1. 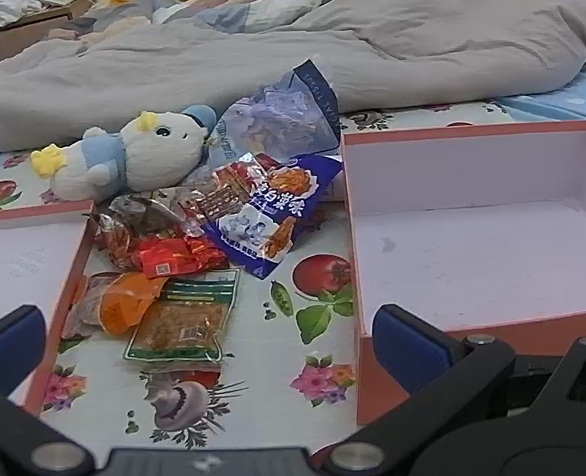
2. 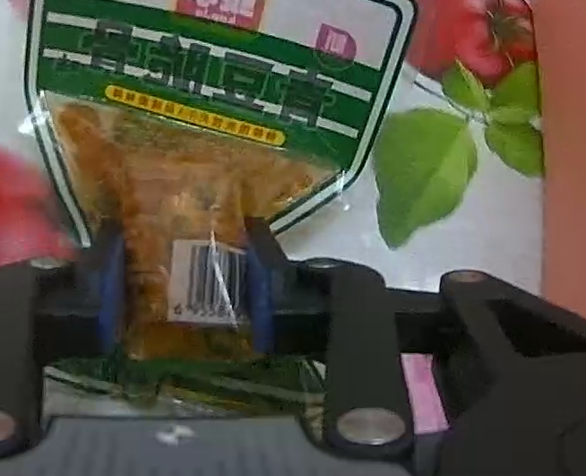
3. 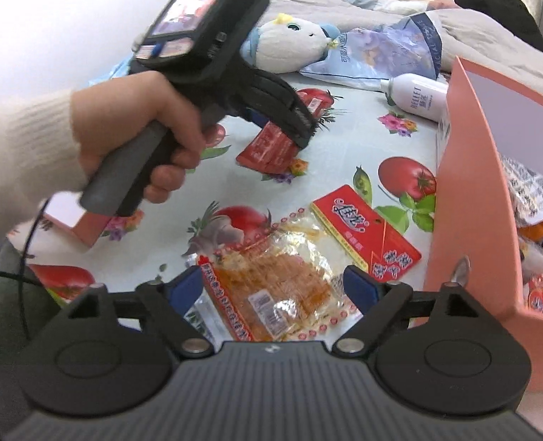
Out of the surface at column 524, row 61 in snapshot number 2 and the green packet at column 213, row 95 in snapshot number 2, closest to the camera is the green packet at column 213, row 95 in snapshot number 2.
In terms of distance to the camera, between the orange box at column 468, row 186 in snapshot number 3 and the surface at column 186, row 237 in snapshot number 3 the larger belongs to the surface at column 186, row 237 in snapshot number 3.
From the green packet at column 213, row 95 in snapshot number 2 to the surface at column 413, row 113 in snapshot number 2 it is 85 mm.
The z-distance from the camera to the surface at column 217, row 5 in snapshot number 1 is 1236 mm.
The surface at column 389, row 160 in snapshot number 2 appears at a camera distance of 205 mm.
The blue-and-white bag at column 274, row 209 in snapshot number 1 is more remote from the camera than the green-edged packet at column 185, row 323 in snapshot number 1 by 115 mm.
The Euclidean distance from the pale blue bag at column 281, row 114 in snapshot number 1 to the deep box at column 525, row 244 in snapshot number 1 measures 376 mm.
